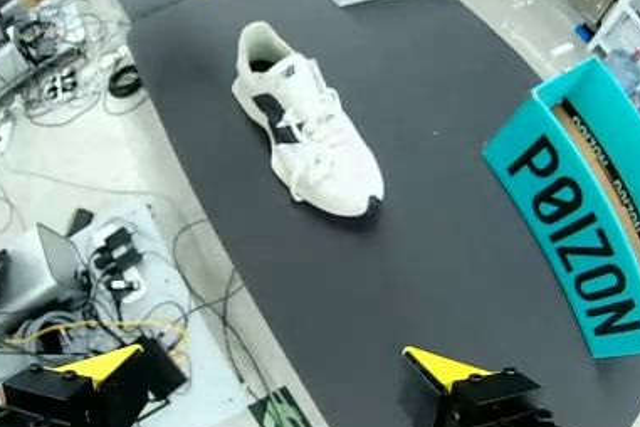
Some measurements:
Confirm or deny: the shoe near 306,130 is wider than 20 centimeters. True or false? False
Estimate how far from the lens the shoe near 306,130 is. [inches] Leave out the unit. 16.2
